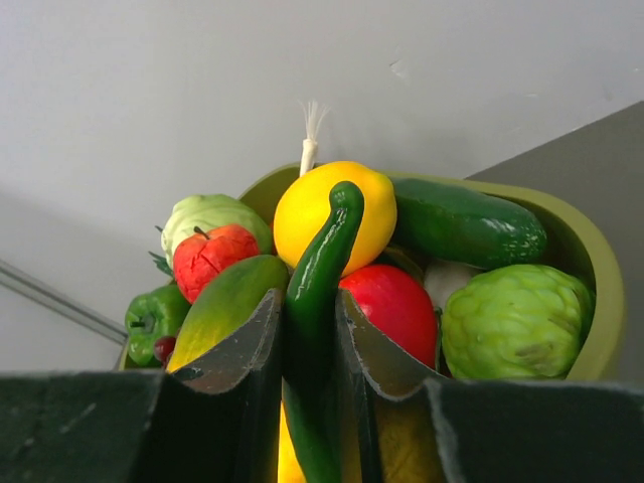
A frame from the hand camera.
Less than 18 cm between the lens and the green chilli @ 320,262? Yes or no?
yes
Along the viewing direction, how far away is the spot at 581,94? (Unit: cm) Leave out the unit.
40.7
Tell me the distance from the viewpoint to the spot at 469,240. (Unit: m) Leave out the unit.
0.204
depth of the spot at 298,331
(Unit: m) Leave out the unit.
0.125
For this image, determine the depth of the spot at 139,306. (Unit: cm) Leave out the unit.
37.8
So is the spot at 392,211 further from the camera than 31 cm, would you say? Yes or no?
no
